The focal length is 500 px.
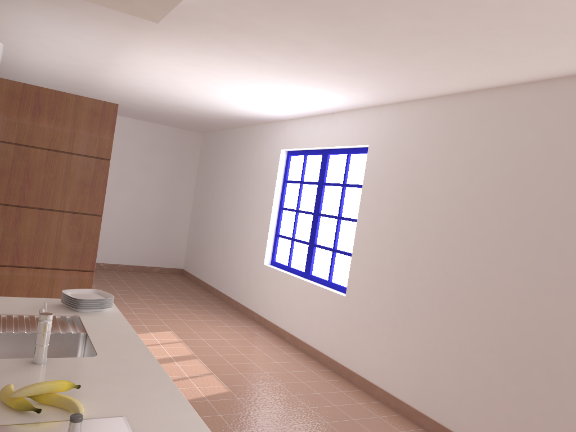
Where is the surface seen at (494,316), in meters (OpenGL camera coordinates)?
(1.35, -0.66, -3.27)

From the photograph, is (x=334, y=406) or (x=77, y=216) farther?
(x=334, y=406)

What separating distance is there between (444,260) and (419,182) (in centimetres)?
68

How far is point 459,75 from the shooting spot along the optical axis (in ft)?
10.9

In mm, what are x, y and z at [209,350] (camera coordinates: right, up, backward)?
(-746, -1276, -4744)

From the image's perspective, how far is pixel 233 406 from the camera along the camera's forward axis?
11.6ft

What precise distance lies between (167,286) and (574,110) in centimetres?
597

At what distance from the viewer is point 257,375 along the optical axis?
13.9 ft

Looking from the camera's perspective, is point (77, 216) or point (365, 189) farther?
point (365, 189)

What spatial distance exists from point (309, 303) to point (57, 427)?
398cm

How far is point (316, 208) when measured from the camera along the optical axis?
17.9 feet

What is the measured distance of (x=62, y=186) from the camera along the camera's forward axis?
11.1 feet

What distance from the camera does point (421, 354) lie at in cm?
378

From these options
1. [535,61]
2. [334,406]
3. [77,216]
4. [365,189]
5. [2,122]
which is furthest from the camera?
[365,189]

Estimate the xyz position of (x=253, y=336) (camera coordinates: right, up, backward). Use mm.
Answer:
(-373, -1317, -5472)

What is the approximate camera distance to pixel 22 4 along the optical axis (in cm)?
322

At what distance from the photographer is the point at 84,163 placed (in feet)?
11.3

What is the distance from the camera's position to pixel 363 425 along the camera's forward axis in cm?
356

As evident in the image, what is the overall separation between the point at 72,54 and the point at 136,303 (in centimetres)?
307

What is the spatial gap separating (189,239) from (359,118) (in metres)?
4.74

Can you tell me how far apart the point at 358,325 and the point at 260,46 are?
2.52 metres

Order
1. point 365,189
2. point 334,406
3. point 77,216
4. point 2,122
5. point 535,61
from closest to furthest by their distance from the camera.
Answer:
point 535,61 → point 2,122 → point 77,216 → point 334,406 → point 365,189

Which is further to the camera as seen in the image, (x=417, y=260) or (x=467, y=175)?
(x=417, y=260)
